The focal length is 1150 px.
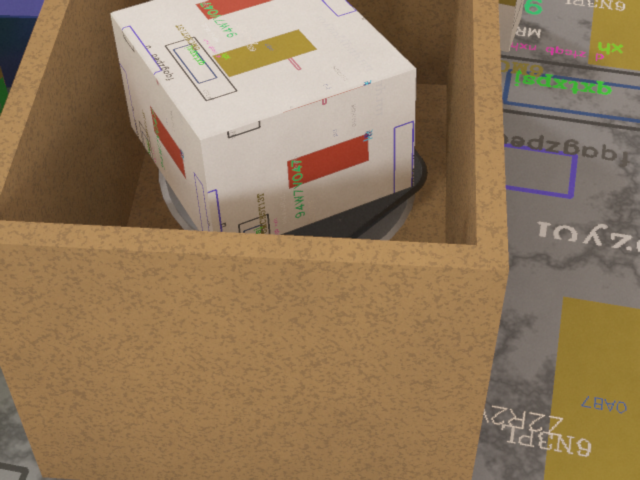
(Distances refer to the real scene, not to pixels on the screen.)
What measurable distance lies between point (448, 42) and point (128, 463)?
32.3 centimetres

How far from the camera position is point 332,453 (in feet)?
1.672

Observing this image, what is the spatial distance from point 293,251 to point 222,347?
6.4 centimetres

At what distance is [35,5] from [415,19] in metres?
0.227

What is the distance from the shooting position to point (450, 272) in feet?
1.345

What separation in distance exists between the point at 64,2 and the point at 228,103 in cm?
11.6

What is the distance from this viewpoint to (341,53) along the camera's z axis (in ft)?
1.522

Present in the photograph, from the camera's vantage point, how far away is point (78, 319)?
0.449 metres

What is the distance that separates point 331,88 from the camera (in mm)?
446

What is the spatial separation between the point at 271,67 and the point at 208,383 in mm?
131

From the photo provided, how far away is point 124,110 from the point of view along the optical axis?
62.6 cm

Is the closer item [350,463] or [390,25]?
[350,463]

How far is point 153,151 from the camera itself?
510 millimetres

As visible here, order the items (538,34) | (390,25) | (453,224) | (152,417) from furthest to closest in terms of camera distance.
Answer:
(538,34) → (390,25) → (453,224) → (152,417)

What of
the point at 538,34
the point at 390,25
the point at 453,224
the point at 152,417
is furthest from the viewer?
the point at 538,34

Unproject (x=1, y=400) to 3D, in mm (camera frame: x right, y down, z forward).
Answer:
(-159, 80, 575)

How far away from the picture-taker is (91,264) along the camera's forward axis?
0.422 metres

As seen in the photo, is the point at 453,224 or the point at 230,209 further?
the point at 453,224

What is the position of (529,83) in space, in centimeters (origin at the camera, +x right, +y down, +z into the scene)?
(13.2, -9.9, 72.7)

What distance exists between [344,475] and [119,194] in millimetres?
205

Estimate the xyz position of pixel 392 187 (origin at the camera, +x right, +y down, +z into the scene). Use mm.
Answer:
(31, -22, 491)

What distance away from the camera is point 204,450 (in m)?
0.516
